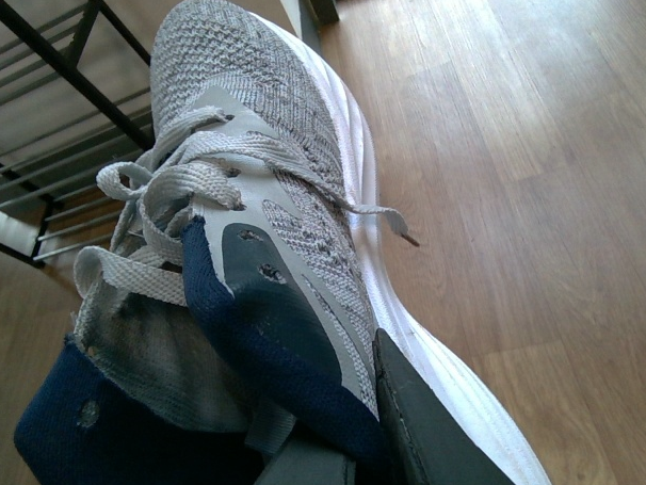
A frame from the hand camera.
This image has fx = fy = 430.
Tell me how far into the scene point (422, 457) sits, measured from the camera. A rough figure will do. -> 60 mm.
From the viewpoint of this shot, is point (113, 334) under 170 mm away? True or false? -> True.
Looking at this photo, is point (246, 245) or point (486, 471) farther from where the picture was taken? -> Point (246, 245).
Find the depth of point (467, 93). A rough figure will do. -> 770 mm.
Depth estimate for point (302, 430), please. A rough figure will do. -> 64 mm.
